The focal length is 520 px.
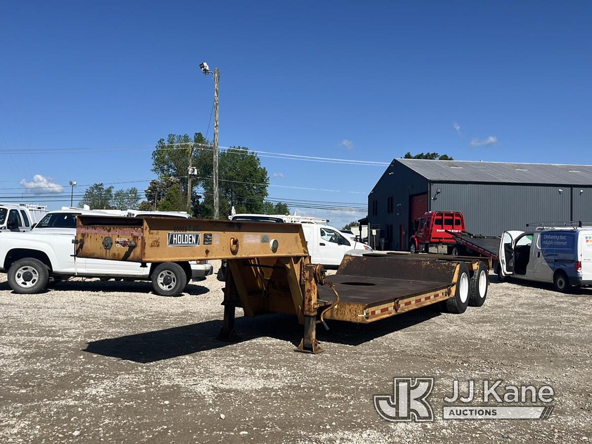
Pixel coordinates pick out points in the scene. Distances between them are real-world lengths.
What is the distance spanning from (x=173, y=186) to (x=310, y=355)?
2526 inches

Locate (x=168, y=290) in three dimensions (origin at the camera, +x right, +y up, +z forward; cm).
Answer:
(-298, -160, 1230)

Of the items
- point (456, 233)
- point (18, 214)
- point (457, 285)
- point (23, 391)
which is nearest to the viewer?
point (23, 391)

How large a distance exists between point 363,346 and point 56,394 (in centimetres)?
408

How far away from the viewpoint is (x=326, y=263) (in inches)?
731

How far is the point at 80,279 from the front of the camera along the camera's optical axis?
15148 mm

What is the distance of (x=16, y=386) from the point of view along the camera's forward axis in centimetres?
543

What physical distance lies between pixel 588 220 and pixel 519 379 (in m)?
40.9

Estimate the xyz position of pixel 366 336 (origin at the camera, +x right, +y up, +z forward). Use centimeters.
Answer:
(111, -179, 821)

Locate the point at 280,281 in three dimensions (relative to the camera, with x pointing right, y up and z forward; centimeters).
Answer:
(-22, -88, 768)

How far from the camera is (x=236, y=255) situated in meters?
6.06

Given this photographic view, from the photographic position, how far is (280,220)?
1881 centimetres

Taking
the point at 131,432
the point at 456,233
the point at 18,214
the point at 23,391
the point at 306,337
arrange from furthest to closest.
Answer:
the point at 456,233 → the point at 18,214 → the point at 306,337 → the point at 23,391 → the point at 131,432

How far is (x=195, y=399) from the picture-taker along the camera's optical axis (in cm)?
508

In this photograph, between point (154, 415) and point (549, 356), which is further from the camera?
point (549, 356)

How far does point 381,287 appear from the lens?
9000 mm

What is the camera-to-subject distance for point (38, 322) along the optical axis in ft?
29.2

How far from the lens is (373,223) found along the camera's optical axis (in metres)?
52.9

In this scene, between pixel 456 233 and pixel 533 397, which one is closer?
pixel 533 397

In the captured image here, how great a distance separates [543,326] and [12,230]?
14491 millimetres

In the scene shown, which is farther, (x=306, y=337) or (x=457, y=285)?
(x=457, y=285)

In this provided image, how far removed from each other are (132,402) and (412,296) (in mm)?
4649

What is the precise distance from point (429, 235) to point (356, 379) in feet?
75.8
